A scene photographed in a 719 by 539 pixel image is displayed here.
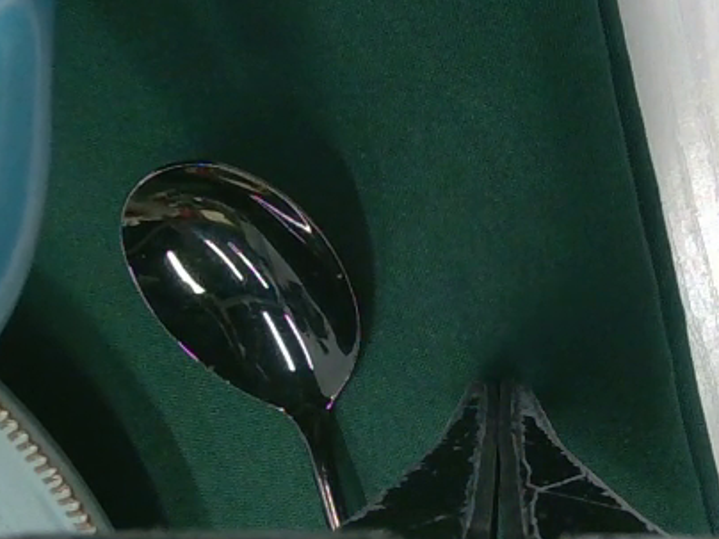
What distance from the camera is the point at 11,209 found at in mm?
136

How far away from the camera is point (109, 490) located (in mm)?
177

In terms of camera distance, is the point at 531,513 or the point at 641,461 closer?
the point at 531,513

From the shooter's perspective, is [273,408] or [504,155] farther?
[273,408]

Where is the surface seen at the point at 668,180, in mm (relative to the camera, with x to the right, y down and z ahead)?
(55, -16, 130)

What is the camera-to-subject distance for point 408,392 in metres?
0.15

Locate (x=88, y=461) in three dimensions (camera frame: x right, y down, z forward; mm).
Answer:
(-57, 42, 176)

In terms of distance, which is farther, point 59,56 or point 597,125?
point 59,56

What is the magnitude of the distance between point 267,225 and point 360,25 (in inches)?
1.52

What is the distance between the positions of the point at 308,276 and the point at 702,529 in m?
0.09

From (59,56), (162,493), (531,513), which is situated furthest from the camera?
(162,493)

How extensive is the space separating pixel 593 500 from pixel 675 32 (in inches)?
3.25

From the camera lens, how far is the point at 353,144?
140 mm

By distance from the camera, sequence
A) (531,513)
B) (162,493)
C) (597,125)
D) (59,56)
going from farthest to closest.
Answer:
(162,493), (59,56), (597,125), (531,513)

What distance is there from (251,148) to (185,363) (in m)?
0.05

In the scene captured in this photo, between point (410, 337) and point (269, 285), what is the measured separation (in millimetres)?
28

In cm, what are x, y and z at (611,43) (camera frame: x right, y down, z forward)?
(4.2, -3.8, 12.5)

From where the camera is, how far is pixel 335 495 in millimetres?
161

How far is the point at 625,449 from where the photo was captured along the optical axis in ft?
0.47

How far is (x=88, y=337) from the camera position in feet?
0.55

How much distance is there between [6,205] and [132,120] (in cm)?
2.7

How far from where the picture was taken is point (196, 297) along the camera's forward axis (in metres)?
0.15

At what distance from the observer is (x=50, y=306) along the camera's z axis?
0.549 ft
